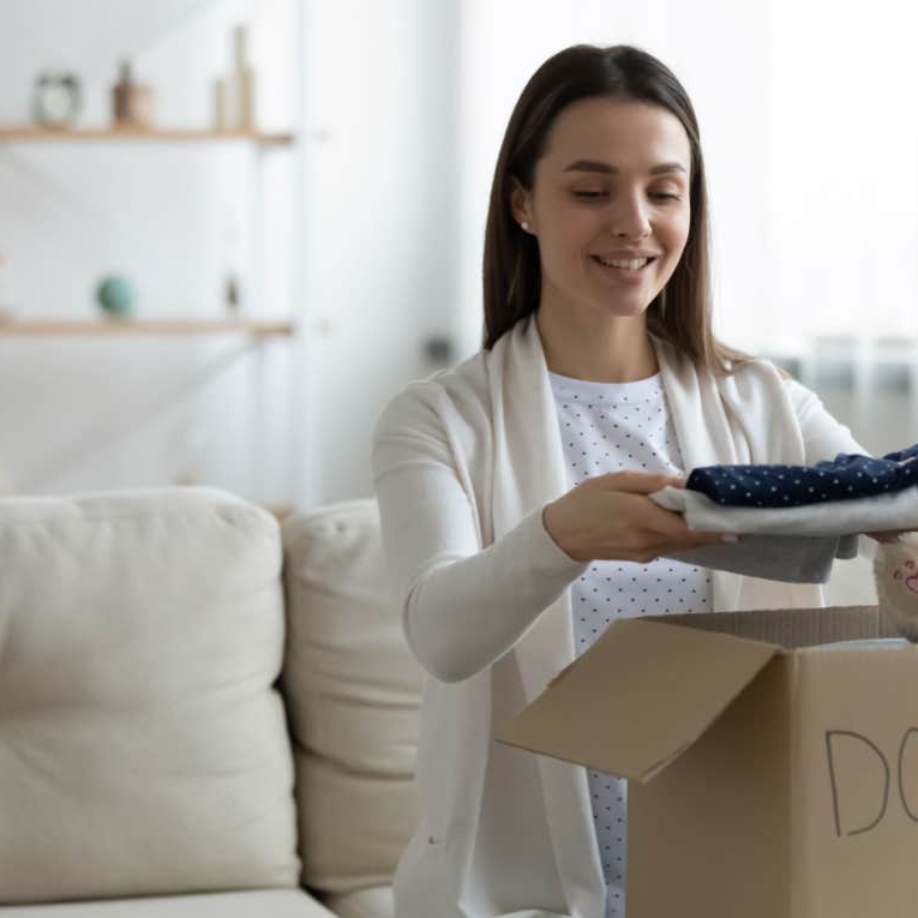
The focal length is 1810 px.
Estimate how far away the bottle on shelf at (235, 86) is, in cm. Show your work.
Endpoints: (235, 26), (234, 134)
Physical span ~ 28.8 cm
Apparent span = sqrt((235 - 234)**2 + (134 - 26)**2) = 108 px
Distance from the camera = focal length * physical span / apparent span = 1810 * 28.8 / 108 = 482.7 cm
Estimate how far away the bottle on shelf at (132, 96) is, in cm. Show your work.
Endpoints: (129, 61), (129, 132)
Physical span ~ 18.6 cm
Apparent span = 132 - 61 = 71 px
Distance from the camera = focal length * physical span / apparent span = 1810 * 18.6 / 71 = 474.2 cm
